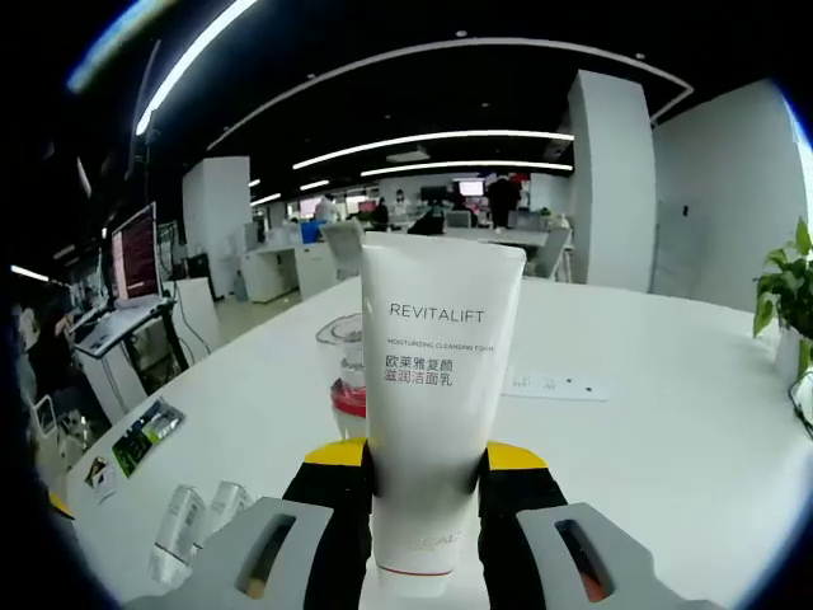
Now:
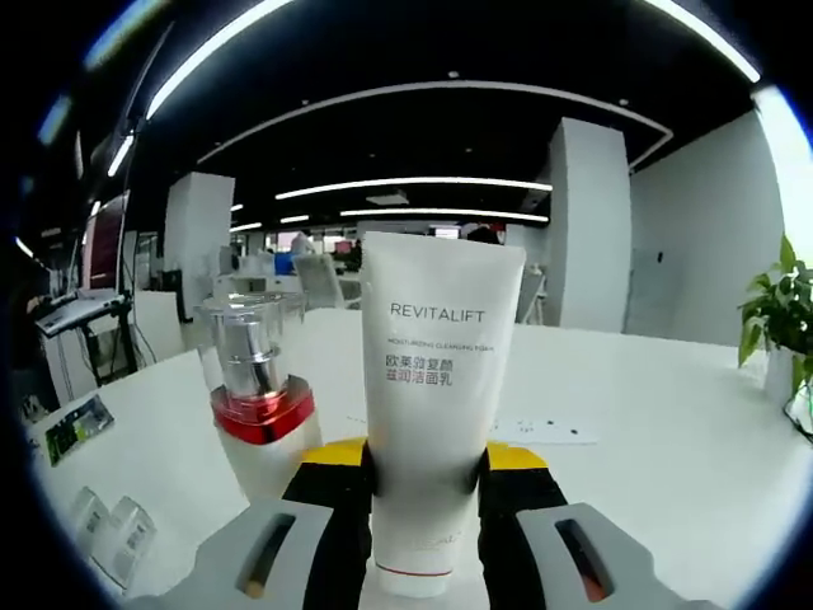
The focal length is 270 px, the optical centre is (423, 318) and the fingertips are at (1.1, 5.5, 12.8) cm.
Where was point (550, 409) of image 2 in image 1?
[569, 366]
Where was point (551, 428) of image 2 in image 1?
[570, 386]
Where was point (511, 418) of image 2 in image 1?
[535, 375]
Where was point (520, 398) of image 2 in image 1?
[544, 357]
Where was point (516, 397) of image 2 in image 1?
[541, 356]
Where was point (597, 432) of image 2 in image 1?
[610, 390]
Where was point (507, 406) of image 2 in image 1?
[530, 365]
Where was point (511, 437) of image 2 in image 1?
[535, 393]
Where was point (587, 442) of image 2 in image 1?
[601, 399]
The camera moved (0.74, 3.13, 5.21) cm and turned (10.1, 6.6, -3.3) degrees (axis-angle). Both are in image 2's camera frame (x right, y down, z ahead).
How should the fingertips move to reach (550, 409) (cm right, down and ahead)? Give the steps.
Same point in image 1: (569, 366)
Lens distortion: too large to triangulate
Depth by eye ≈ 31.9 cm
Right of the camera ≈ 17.0 cm
Down from the camera ≈ 12.2 cm
Offset = (right, down, depth) - fingertips = (17.0, 12.2, 31.9) - (1.1, 5.5, 12.8) = (15.9, 6.7, 19.1) cm
Would the fingertips close on that exact spot? no
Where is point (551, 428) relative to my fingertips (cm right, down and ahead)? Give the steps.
Same point in image 1: (570, 386)
Lens distortion: too large to triangulate
Depth by eye ≈ 27.5 cm
Right of the camera ≈ 15.2 cm
Down from the camera ≈ 13.0 cm
Offset = (right, down, depth) - fingertips = (15.2, 13.0, 27.5) - (1.1, 5.5, 12.8) = (14.1, 7.5, 14.7) cm
Would the fingertips close on that exact spot? no
